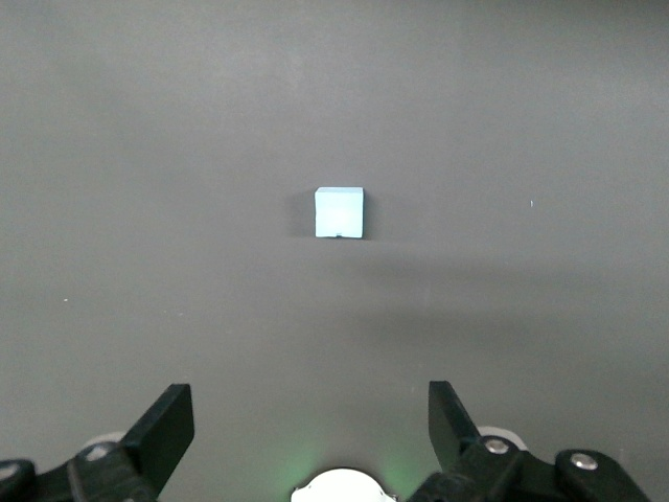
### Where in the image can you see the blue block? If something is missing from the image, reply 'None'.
x=340, y=212

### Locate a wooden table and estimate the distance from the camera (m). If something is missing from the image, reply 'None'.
None

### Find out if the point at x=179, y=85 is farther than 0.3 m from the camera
yes

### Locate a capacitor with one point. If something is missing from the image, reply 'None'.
None

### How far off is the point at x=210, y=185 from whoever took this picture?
It's about 0.583 m away.

